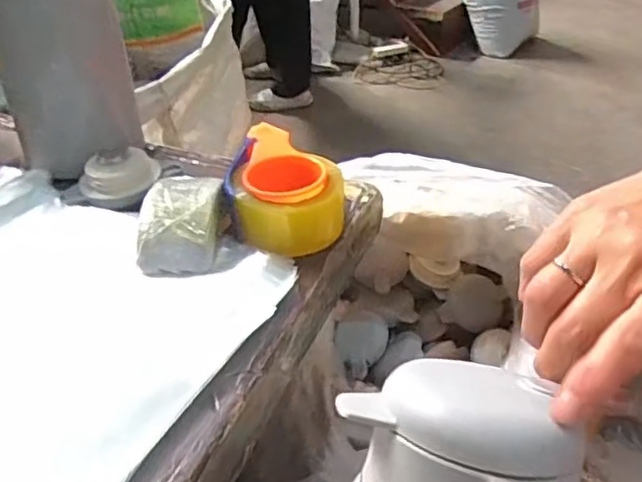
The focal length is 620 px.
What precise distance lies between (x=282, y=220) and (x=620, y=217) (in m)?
0.332

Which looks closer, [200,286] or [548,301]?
[548,301]

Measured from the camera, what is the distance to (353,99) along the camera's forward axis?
8.955 ft

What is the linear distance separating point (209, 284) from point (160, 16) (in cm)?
98.4

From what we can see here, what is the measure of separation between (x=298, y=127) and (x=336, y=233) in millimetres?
2098

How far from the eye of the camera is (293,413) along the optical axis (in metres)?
0.687

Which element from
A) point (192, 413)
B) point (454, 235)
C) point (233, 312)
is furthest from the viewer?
point (454, 235)

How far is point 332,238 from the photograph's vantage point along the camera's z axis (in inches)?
23.01

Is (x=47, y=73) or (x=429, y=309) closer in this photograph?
(x=47, y=73)

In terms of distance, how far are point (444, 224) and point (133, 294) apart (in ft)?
1.265

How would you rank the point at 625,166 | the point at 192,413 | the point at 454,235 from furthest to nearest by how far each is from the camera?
the point at 625,166, the point at 454,235, the point at 192,413

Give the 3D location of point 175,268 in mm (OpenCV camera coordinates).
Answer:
(-129, 24, 550)

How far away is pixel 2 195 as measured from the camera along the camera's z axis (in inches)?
24.88

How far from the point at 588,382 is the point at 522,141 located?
2.114 metres

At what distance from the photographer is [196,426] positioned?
1.398 feet

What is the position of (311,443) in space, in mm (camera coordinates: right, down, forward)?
(-11, 221, 678)

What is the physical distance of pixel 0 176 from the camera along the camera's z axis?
0.678m

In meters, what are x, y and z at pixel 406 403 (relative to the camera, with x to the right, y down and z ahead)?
(0.036, 0.068, 0.259)

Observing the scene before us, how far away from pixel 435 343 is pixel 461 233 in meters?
0.226

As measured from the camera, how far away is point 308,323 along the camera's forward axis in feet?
1.720

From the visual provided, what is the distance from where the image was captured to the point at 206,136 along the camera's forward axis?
3.329 feet

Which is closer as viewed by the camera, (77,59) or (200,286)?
(200,286)

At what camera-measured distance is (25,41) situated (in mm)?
651
